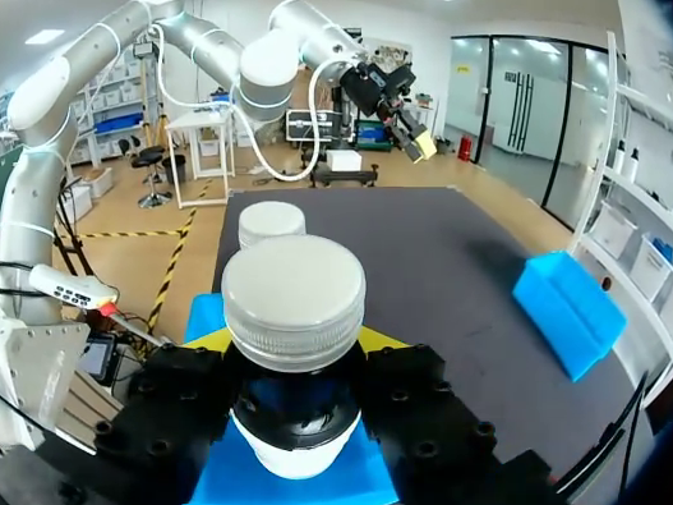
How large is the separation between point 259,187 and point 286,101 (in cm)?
215.3

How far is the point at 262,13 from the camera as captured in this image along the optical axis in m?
2.712

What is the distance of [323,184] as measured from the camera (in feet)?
8.401

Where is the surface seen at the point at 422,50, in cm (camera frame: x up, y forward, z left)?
(342.4, 355.4, -160.9)

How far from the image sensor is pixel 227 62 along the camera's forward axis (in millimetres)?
388

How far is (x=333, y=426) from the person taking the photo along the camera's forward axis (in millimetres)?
87

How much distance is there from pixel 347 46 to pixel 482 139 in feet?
14.262

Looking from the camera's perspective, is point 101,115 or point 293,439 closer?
point 293,439

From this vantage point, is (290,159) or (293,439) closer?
(293,439)

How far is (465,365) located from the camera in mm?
304

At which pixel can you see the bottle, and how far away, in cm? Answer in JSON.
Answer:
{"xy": [294, 302], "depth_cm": 7.2}

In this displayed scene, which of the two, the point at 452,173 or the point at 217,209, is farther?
the point at 452,173

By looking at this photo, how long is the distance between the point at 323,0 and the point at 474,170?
11.537ft

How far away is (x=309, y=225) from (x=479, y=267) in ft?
1.151

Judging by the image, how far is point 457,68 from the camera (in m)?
3.678

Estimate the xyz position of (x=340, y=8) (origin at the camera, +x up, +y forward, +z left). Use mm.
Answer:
(3740, 2907, -192)

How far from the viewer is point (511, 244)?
559 mm

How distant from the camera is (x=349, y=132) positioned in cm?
239.5
